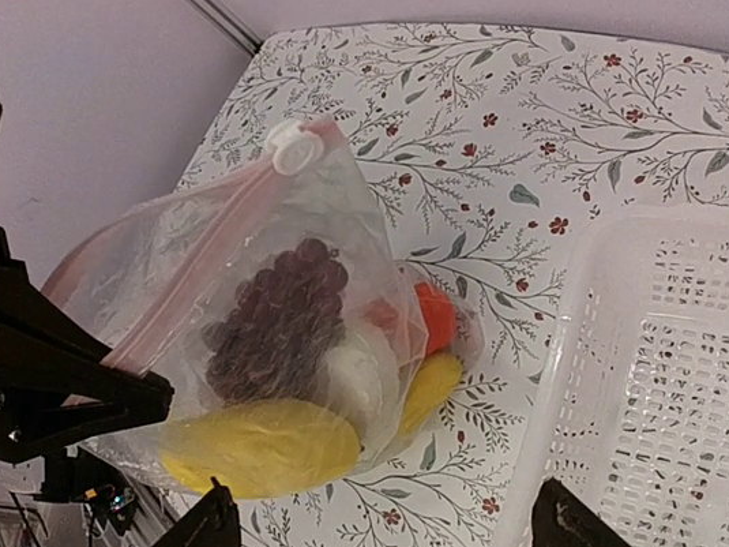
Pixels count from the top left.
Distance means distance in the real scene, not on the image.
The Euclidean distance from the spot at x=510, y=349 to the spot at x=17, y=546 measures 45 inches.
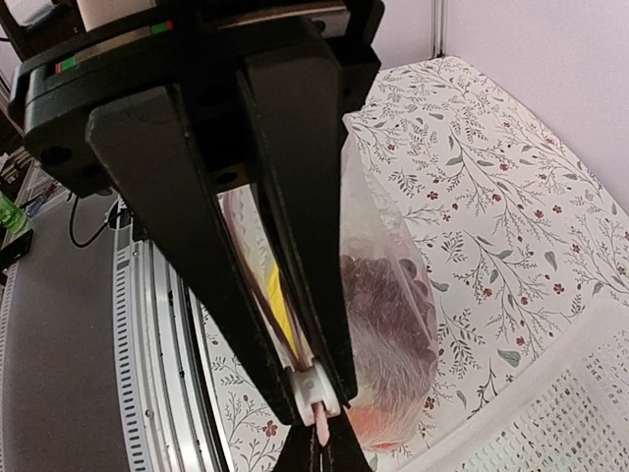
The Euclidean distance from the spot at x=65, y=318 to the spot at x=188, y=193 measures 24 inches.
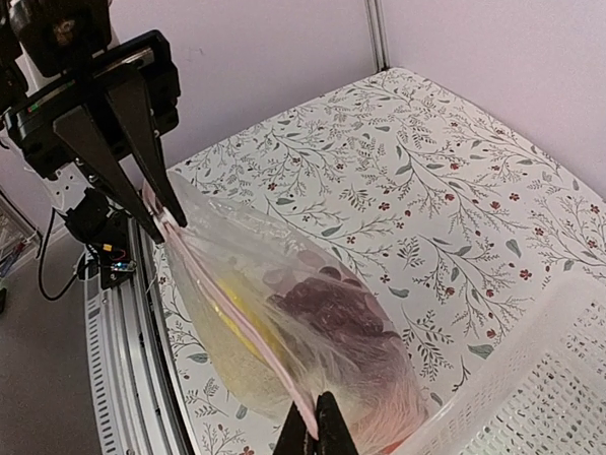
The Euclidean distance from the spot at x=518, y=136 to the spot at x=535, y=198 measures 6 inches.
